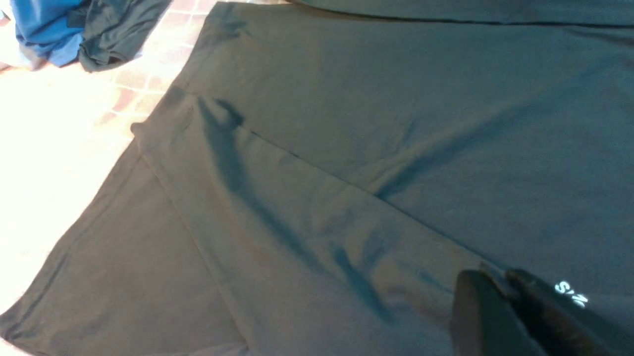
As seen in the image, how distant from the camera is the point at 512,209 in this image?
359 millimetres

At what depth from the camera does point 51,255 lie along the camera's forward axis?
48.4cm

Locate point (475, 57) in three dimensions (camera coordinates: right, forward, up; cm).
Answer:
(16.0, 45.6, 12.7)

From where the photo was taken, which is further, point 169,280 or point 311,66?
point 311,66

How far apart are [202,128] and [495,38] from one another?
326 millimetres

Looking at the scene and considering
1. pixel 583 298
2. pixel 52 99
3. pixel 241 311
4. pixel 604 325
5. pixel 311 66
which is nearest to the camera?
pixel 604 325

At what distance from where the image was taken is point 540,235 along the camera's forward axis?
34.2 cm

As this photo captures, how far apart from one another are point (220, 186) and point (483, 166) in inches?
9.87

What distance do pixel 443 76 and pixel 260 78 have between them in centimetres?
21.2

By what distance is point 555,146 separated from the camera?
0.378 metres

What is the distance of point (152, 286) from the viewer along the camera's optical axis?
423 millimetres

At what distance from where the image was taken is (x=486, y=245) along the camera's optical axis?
35.0 centimetres

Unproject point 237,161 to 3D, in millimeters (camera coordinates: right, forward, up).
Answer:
(-83, 469, 22)

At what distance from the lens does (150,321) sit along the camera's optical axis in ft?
1.332

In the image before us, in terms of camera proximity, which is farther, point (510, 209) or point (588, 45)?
point (588, 45)

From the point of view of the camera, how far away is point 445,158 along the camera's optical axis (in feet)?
1.320

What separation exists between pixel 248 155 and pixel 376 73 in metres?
0.162

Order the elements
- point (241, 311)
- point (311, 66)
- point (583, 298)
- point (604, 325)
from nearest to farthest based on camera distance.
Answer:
point (604, 325), point (583, 298), point (241, 311), point (311, 66)

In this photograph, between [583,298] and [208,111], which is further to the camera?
[208,111]

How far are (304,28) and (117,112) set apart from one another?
0.881 feet

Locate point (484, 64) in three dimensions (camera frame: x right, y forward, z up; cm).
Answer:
(16.6, 44.8, 11.8)

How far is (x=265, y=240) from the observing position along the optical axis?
1.342ft

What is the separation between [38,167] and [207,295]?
1.114 ft
